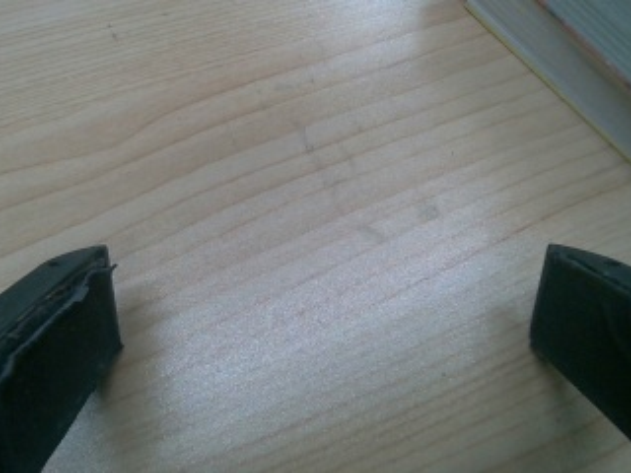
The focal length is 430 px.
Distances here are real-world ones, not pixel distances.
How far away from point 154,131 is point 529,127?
0.357ft

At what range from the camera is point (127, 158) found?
115mm

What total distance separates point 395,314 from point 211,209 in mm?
53

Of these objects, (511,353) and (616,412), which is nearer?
(616,412)

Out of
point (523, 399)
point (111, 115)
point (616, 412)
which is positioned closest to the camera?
point (616, 412)

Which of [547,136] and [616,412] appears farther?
[547,136]

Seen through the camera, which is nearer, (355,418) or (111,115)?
(355,418)

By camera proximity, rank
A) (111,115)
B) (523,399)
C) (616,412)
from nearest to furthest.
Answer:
(616,412) < (523,399) < (111,115)

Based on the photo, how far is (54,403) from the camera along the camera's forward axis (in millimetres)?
62

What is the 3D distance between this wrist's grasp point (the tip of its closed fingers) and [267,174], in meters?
0.028

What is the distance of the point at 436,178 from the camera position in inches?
4.71

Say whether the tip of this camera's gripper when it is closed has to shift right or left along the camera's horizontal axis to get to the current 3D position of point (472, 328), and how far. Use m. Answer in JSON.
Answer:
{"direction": "right", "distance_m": 0.036}

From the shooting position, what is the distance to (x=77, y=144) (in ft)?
0.381

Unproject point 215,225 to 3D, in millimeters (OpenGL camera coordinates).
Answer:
(-26, 3, -109)

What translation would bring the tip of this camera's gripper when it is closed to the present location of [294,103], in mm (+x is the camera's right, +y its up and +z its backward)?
(-6, 47, -14)

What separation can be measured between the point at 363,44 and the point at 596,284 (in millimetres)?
101

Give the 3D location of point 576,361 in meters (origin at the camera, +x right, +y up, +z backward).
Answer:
(0.047, -0.023, -0.081)

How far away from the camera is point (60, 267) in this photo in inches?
2.79

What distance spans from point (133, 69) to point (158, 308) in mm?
79

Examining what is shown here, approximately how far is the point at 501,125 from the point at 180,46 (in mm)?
102

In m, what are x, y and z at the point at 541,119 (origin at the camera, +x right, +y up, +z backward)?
(0.066, 0.035, -0.131)

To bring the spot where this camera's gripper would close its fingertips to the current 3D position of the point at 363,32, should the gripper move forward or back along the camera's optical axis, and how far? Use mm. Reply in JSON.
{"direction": "forward", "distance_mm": 29}

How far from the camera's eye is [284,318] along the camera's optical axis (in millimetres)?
100

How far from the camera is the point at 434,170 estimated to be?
121mm

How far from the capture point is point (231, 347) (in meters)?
0.096

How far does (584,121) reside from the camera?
0.433 feet

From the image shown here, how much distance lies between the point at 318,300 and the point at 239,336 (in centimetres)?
2.0
